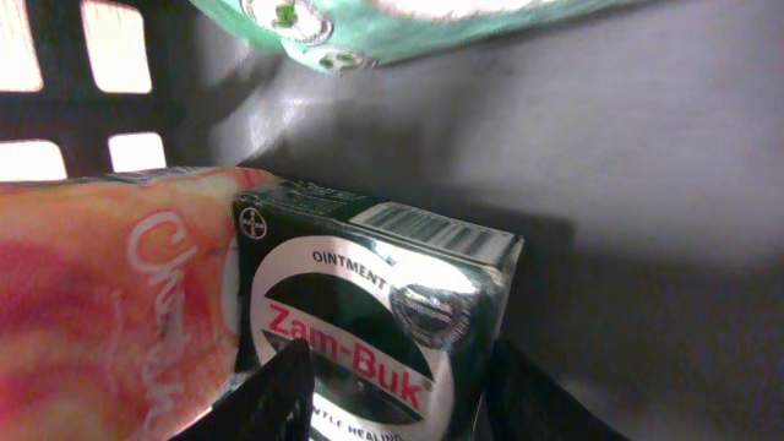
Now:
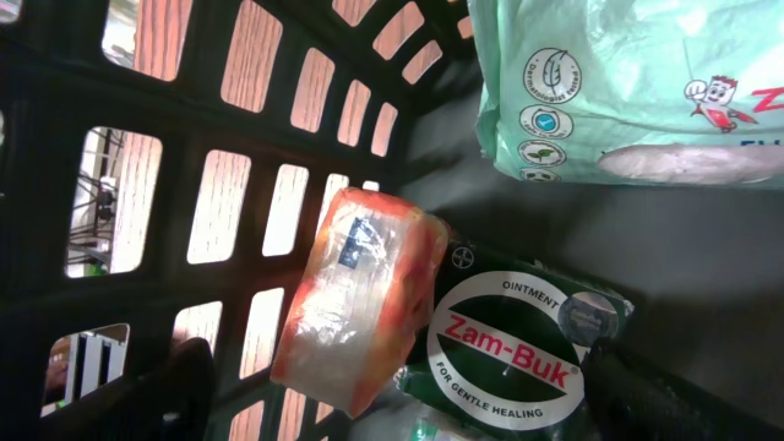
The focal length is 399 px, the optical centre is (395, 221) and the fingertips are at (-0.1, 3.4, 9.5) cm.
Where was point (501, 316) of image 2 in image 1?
[325, 303]
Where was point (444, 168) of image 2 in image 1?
[265, 82]
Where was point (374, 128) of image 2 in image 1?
[85, 47]
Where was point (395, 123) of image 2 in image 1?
[145, 31]
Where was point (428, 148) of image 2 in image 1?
[235, 55]
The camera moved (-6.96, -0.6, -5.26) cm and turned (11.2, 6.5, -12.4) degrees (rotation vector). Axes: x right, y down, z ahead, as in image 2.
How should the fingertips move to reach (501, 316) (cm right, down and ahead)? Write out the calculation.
In image 1: (325, 303)
Lens distortion: small
Without the rotation = (325, 303) rotated by (-11.2, -6.5, 12.4) degrees = (245, 368)
Disparity in x = 245 − 501 = -256 px
Pixels from centre = 245 − 395 = -150 px
Depth = (focal length × move right − pixels from centre × move ahead) / disparity = (399 × (-6.96) − (-150) × (-5.26)) / (-256) = (-2777.04 − 789) / (-256) = -3566.04 / (-256) = 13.9 cm
Right of the camera = (x − centre x) × depth / focal length = (501 − 395) × 13.9 / 399 = 3.7 cm
Down from the camera = (y − centre y) × depth / focal length = (316 − 221) × 13.9 / 399 = 3.3 cm
From the fingertips = (right, down, depth) − fingertips = (3.7, 3.3, 13.9) − (-0.1, 3.4, 9.5) = (3.8, -0.1, 4.4) cm
Would the fingertips close on that exact spot? no
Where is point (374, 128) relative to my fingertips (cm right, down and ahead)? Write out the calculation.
In image 1: (85, 47)
Lens distortion: small
Without the rotation = (85, 47) rotated by (-11.2, -6.5, 12.4) degrees = (74, 56)
Disparity in x = 74 − 374 = -300 px
Pixels from centre = 74 − 395 = -321 px
Depth = (focal length × move right − pixels from centre × move ahead) / disparity = (399 × (-6.96) − (-321) × (-5.26)) / (-300) = (-2777.04 − 1688.46) / (-300) = -4465.5 / (-300) = 14.9 cm
Right of the camera = (x − centre x) × depth / focal length = (374 − 395) × 14.9 / 399 = -0.8 cm
Down from the camera = (y − centre y) × depth / focal length = (128 − 221) × 14.9 / 399 = -3.5 cm
From the fingertips = (right, down, depth) − fingertips = (-0.8, -3.5, 14.9) − (-0.1, 3.4, 9.5) = (-0.7, -6.9, 5.4) cm
Would the fingertips close on that exact spot? no
